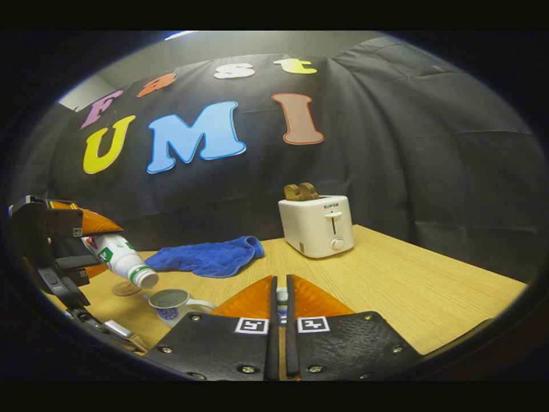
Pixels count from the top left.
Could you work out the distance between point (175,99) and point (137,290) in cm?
Around 75.9 centimetres
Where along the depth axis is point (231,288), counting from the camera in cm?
Around 31.7 centimetres
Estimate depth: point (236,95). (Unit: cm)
Around 58.2 centimetres
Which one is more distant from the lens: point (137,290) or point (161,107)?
Point (161,107)
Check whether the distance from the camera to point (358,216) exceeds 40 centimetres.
Yep
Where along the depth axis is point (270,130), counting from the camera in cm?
Around 59.6 centimetres
